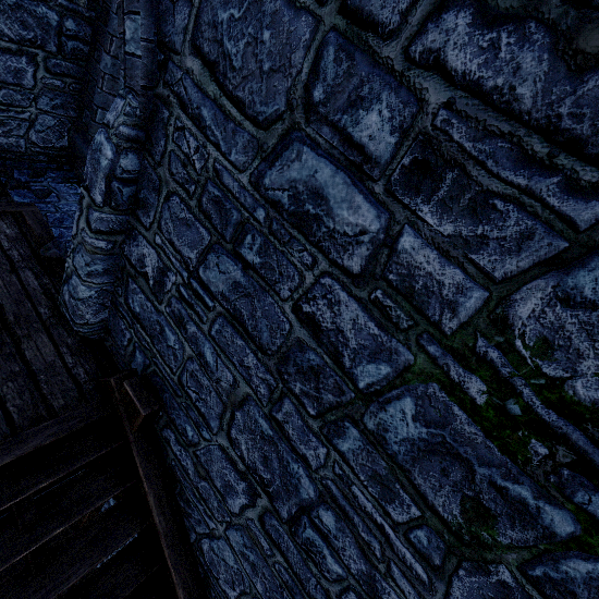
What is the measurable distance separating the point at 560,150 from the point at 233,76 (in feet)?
5.55

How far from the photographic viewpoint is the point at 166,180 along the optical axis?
254 centimetres

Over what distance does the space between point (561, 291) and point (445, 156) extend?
2.24 ft

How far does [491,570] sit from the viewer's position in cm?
176

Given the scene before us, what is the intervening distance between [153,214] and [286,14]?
170 cm

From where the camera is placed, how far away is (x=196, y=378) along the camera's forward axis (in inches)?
113

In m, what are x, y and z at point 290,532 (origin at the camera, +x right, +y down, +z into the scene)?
(-0.07, 1.66, 2.59)

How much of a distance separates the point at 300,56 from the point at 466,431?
1.99 metres

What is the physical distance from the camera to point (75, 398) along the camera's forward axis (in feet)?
10.8

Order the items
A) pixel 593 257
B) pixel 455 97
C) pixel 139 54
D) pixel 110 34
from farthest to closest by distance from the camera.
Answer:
1. pixel 110 34
2. pixel 139 54
3. pixel 455 97
4. pixel 593 257

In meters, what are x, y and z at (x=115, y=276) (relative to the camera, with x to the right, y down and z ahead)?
(-1.77, -0.23, 3.30)

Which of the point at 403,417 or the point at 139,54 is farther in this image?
the point at 139,54

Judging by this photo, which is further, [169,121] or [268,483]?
[268,483]

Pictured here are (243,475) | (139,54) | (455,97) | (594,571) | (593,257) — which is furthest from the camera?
(243,475)

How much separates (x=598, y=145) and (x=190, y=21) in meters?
2.26

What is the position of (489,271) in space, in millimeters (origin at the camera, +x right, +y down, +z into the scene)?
(779, -117, 1449)

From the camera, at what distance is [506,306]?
1444 mm

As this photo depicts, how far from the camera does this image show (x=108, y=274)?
323cm

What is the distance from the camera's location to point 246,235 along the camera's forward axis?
2.19 meters

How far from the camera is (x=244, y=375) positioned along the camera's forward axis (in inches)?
98.7

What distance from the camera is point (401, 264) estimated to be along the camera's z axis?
1.65 meters

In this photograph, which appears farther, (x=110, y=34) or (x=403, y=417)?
(x=110, y=34)

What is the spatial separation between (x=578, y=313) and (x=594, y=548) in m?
0.97
